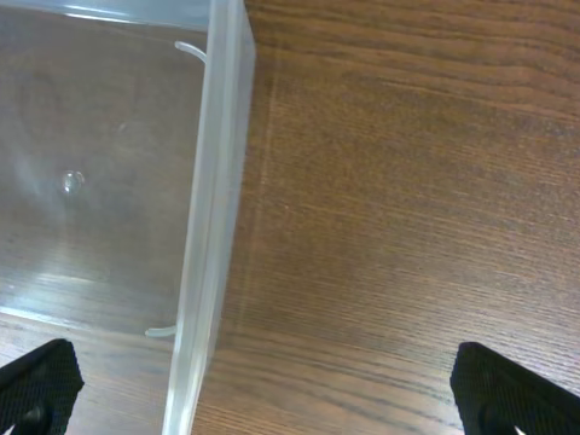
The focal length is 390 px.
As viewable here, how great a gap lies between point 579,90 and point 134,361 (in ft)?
0.826

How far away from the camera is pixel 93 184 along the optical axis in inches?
7.73

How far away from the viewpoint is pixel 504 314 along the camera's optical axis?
0.193m

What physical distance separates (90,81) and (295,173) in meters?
0.113

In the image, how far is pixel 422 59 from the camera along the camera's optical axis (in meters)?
0.178

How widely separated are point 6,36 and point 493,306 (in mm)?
275

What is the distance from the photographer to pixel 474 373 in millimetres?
89

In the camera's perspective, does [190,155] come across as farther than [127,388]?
No

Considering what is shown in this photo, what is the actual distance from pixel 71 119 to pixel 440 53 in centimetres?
18.0

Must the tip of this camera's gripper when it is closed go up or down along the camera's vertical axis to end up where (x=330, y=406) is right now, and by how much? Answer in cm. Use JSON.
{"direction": "down", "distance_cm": 6.4}

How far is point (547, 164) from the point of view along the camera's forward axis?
18.2cm

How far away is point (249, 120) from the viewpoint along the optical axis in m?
0.187

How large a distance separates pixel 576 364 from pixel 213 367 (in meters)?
0.178

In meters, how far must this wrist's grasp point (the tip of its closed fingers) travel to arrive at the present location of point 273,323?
0.109

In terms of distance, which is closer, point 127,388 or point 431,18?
point 431,18

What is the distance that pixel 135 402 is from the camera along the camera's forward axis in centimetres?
21.4

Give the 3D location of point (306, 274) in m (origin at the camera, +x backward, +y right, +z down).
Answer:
(-0.196, 0.008, 0.029)

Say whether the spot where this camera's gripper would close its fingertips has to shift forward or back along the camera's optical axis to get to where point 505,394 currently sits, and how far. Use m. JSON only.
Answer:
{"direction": "back", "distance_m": 0.017}

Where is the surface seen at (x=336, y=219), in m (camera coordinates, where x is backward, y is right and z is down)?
(-0.192, 0.022, 0.001)

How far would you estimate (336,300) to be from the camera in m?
0.197

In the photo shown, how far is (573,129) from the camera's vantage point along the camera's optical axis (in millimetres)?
179

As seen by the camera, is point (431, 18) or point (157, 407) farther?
point (157, 407)

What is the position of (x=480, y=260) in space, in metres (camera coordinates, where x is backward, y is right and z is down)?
(-0.190, 0.089, 0.020)

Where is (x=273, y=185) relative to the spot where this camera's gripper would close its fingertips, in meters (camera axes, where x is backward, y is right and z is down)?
(-0.096, -0.001, -0.050)

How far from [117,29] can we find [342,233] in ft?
0.484
